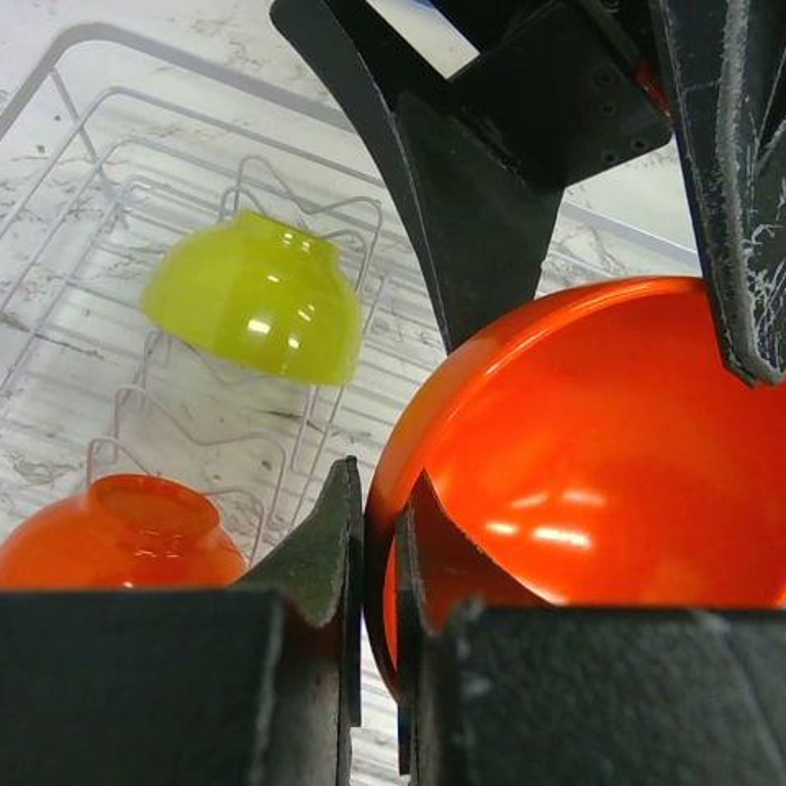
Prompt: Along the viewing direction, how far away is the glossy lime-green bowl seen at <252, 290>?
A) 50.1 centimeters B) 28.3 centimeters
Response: B) 28.3 centimeters

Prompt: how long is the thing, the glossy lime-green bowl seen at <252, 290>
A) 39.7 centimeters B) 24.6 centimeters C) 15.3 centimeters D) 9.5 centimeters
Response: D) 9.5 centimeters

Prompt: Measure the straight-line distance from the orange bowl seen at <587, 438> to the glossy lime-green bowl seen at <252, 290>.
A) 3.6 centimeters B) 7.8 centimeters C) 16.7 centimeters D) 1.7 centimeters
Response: C) 16.7 centimeters

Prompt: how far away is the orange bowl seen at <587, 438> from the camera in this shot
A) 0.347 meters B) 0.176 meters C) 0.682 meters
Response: B) 0.176 meters

